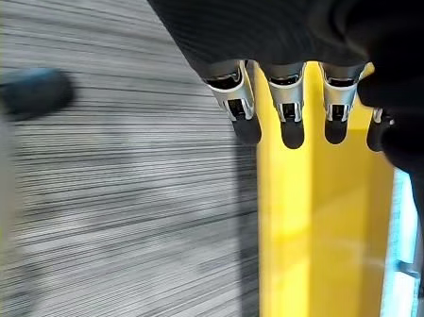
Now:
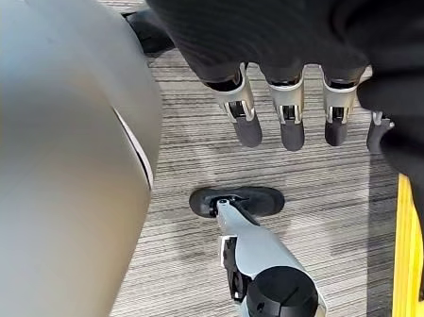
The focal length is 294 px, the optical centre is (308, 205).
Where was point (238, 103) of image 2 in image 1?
on the gripper
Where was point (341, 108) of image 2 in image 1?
on the gripper
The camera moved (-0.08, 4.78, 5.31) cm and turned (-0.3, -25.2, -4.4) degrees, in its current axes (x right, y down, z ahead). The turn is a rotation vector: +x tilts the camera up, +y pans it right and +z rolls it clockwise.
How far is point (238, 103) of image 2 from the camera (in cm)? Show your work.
Same point in image 1: it moves with the camera, so can't triangulate
Estimated depth ≈ 14.4 cm
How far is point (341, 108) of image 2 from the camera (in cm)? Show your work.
Same point in image 1: it moves with the camera, so can't triangulate
Estimated depth ≈ 16.6 cm
